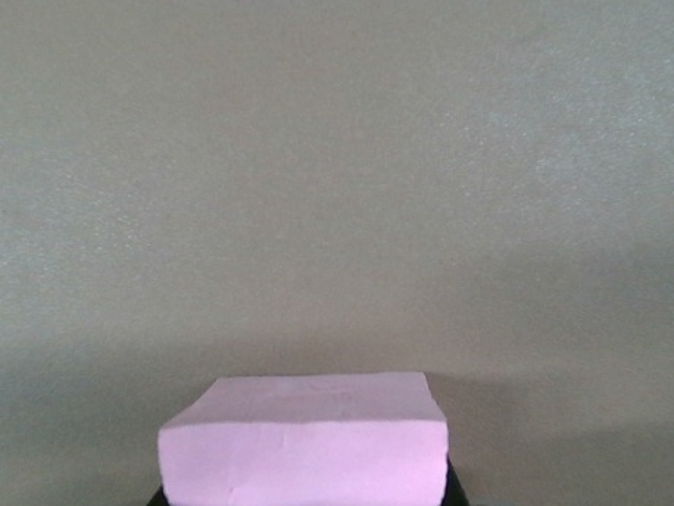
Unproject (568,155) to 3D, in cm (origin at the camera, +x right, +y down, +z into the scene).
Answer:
(7.2, -3.0, 17.3)

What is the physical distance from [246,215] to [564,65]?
0.359 feet

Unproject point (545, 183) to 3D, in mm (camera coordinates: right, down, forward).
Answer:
(64, -22, 174)

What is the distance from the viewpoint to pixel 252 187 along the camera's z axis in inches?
7.11

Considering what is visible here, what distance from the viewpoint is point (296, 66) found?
179 mm

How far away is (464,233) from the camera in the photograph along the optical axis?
0.176m

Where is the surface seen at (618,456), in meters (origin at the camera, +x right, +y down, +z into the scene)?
(0.087, 0.063, 0.173)

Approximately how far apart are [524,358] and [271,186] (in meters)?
0.095

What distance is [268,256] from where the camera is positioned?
18.0 centimetres

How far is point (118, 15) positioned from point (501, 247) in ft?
0.466

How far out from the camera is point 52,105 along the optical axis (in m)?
0.185

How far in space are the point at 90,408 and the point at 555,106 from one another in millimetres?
175

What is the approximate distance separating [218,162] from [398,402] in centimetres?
9.4

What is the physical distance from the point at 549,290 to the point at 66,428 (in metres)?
0.160

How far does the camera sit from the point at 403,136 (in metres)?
0.177

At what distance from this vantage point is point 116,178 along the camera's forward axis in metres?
0.183

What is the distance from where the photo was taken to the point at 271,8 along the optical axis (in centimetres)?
18.0

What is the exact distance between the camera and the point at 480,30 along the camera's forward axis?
0.575ft
